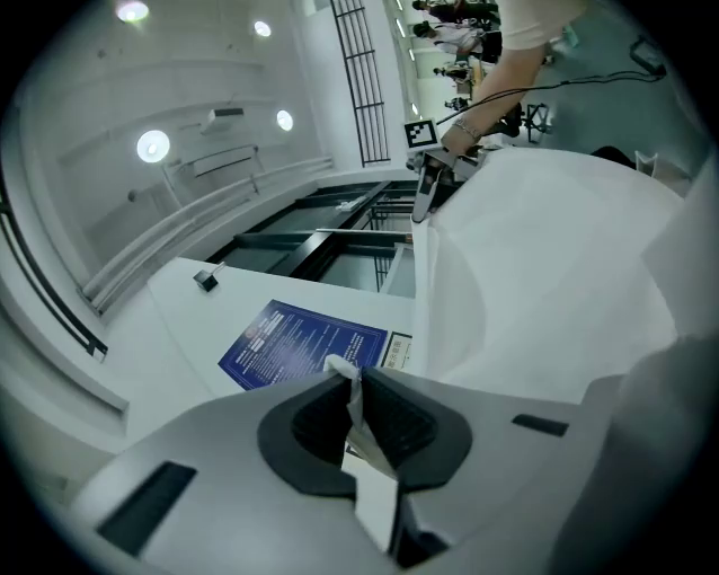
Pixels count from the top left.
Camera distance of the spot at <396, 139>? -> 355 cm
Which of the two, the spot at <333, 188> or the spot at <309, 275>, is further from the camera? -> the spot at <333, 188>
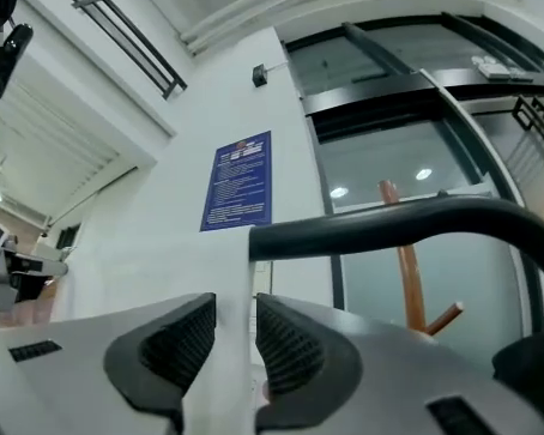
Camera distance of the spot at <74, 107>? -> 59 cm
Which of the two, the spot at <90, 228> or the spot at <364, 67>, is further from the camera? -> the spot at <364, 67>
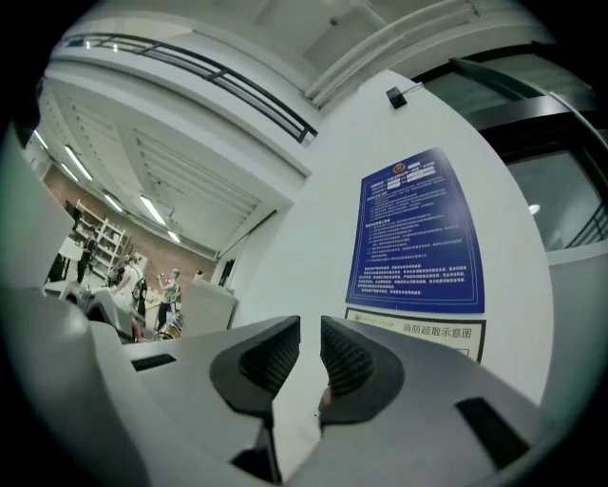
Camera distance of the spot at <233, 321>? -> 107 cm
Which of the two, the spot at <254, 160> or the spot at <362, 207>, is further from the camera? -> the spot at <254, 160>
